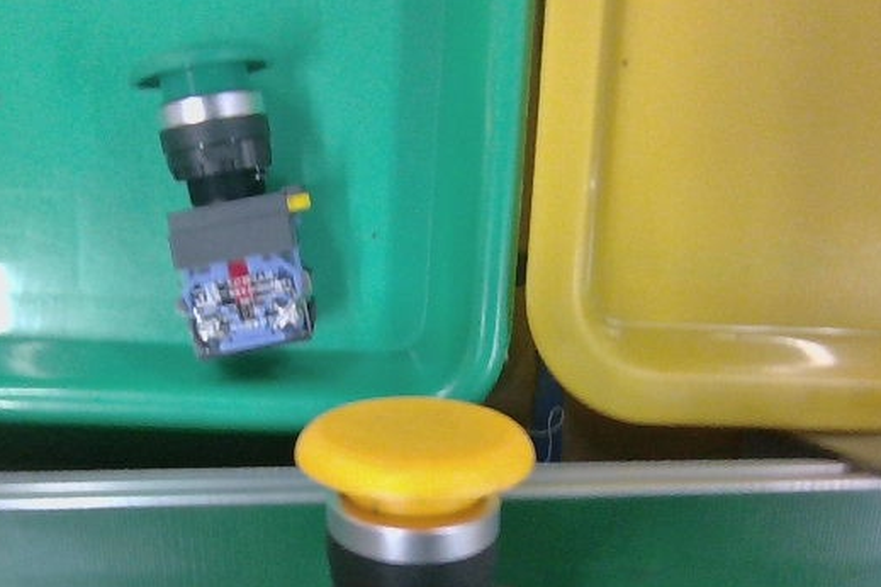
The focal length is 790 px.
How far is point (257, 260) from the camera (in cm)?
21.0
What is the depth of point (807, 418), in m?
0.215
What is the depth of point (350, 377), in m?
0.230
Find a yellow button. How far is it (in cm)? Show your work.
Position in the image: (415, 457)
Opposite edges: (296, 457), (533, 457)
Size in pixels = 533 − 296 = 237 px
Actual size ≈ 3.9 cm
Distance from the camera = focal length × actual size / size in pixels = 790 × 3.9 / 237 = 13.0 cm
